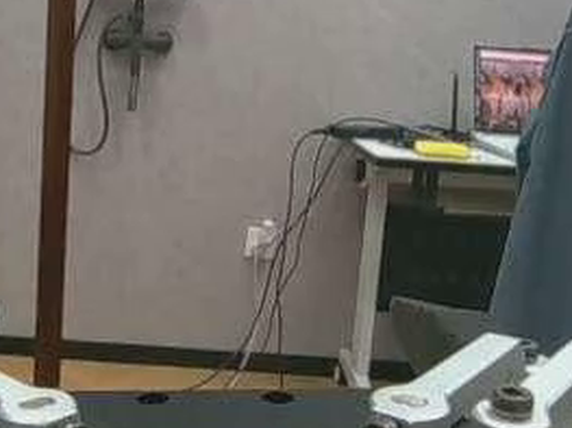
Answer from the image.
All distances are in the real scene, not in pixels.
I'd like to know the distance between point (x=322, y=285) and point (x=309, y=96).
0.55m.
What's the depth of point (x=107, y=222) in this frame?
2.43m.
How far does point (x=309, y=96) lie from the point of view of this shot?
2.44m.
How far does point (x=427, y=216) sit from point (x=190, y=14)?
0.84m.
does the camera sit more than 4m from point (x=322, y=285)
No.
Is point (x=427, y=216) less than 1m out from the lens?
No.
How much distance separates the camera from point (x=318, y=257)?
2.54m.
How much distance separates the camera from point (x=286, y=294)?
2.55m.
